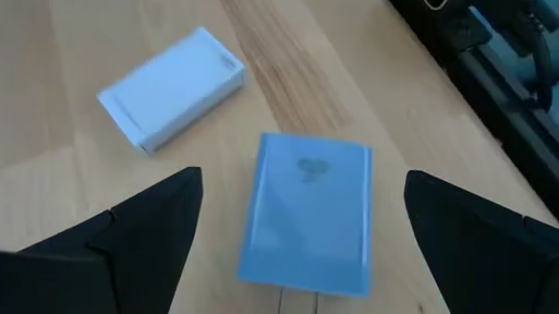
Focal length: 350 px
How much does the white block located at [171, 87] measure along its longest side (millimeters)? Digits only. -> 62
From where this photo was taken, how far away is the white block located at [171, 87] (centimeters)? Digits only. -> 16
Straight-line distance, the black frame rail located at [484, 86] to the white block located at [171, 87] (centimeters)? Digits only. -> 16
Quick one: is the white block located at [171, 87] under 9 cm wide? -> yes
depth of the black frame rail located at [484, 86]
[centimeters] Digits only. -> 18
